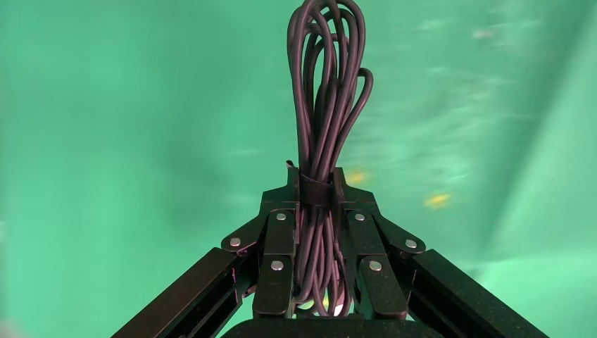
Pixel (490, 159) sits 228 mm from the camera.
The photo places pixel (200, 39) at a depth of 241 mm.
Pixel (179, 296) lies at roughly 86 mm from the camera.
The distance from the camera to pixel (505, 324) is 76 mm.
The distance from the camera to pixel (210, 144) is 262 mm.
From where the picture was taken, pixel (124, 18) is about 244 mm away.
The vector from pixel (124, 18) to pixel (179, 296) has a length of 248 mm.
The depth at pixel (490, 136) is 224 mm.
